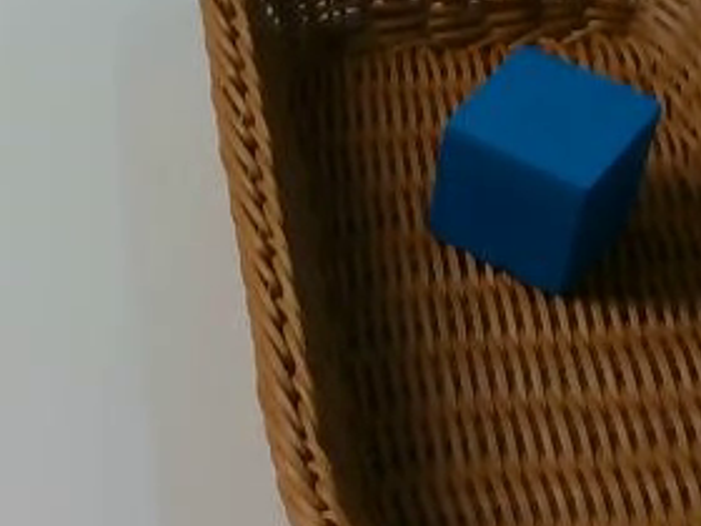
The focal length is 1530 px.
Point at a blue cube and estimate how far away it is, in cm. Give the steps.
Pixel: (544, 151)
Opposite edges: (497, 266), (581, 68)
Apparent size = √((581 − 497)² + (266 − 68)²) = 215 px
Real size ≈ 6.9 cm
Distance = focal length × real size ÷ apparent size = 1530 × 6.9 ÷ 215 = 49.1 cm
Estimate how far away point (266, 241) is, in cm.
44.8
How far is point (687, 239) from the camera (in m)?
0.518
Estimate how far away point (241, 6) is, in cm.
51.6
